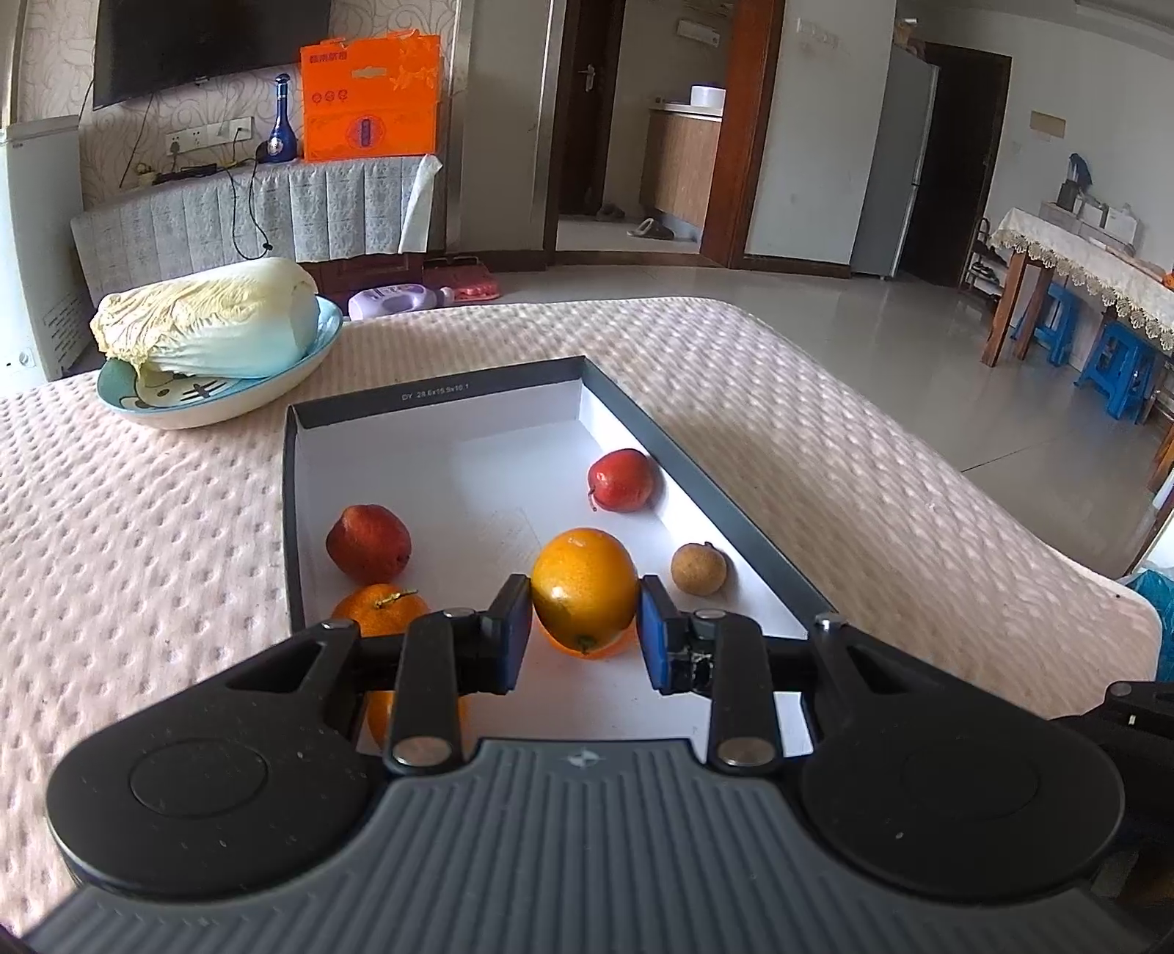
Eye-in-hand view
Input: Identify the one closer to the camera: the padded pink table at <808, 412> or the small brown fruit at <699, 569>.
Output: Of the small brown fruit at <699, 569> and the padded pink table, the one nearer the lens is the small brown fruit.
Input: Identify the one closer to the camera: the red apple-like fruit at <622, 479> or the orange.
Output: Of the orange and the red apple-like fruit at <622, 479>, the one nearer the lens is the orange.
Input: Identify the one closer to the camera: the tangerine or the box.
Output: Of the box and the tangerine, the one nearer the lens is the tangerine.
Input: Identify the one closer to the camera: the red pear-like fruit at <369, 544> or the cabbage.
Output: Of the cabbage and the red pear-like fruit at <369, 544>, the one nearer the lens is the red pear-like fruit.
